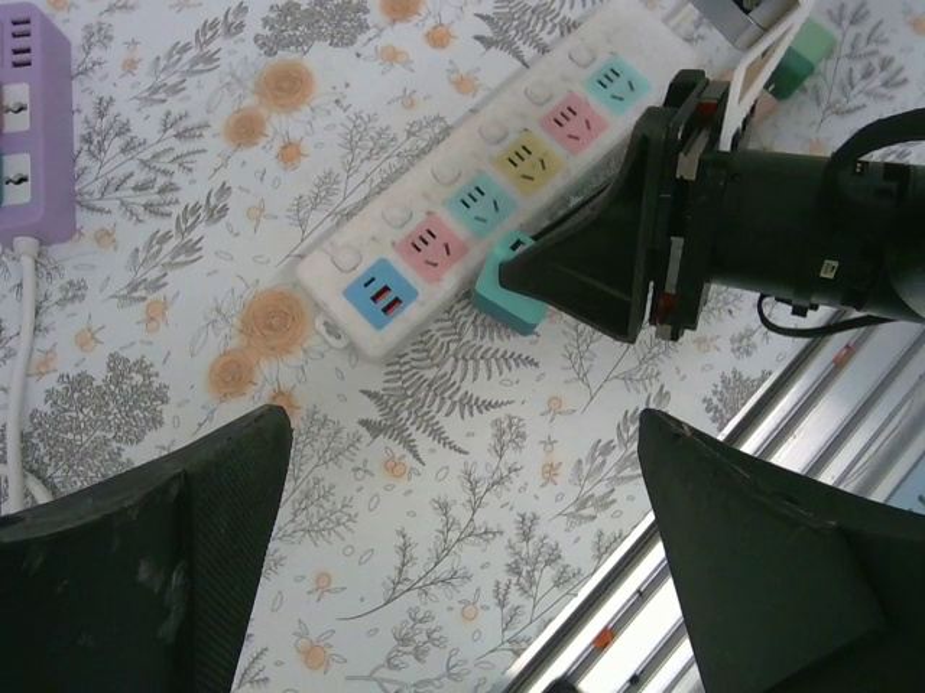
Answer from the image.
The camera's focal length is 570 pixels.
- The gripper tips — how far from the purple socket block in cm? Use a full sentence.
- The gap from the gripper tips to the purple socket block is around 41.7 cm.
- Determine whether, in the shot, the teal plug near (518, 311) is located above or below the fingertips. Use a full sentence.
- In the shot, the teal plug near (518, 311) is above the fingertips.
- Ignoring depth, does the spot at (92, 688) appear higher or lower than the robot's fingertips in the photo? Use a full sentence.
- In the photo, the spot at (92, 688) appears lower than the robot's fingertips.
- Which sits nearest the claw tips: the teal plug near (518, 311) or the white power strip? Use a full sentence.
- Between the teal plug near (518, 311) and the white power strip, the closer to the fingers is the teal plug.
